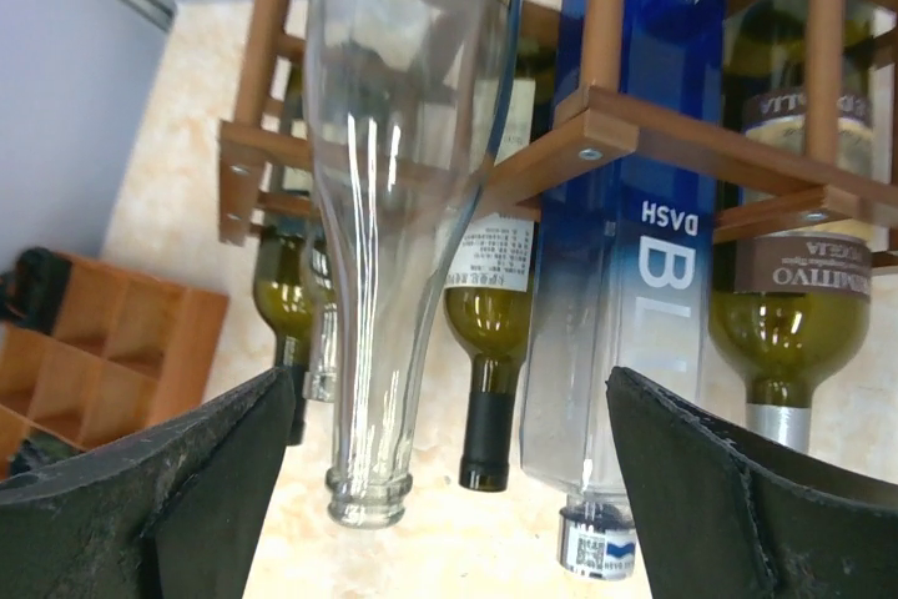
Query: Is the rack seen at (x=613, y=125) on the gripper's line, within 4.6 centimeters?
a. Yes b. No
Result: b.
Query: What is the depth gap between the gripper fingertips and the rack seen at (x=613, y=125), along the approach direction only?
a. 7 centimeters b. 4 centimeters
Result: a.
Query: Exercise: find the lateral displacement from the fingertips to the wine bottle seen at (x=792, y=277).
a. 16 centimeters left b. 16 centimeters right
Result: b.
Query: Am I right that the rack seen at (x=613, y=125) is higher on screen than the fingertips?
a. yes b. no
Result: a.
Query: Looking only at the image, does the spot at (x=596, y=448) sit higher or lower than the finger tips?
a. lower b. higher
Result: a.
